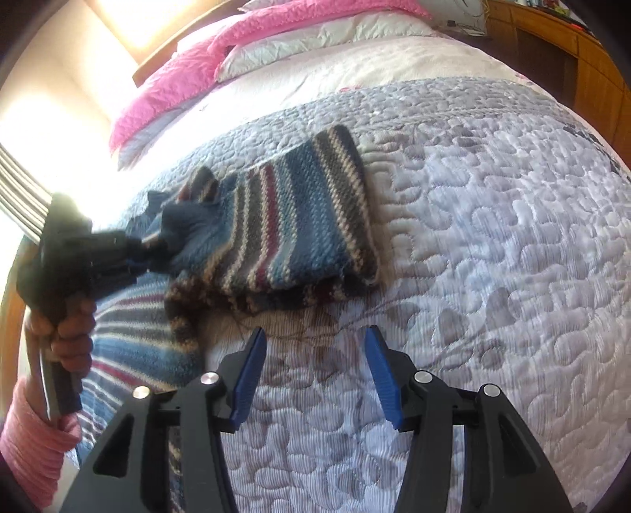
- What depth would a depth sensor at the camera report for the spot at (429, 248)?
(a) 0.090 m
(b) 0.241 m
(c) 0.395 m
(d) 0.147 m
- (d)
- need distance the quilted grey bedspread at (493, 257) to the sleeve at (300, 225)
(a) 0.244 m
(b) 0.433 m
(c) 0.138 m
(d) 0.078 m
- (c)
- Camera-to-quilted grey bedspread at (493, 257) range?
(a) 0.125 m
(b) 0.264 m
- (a)
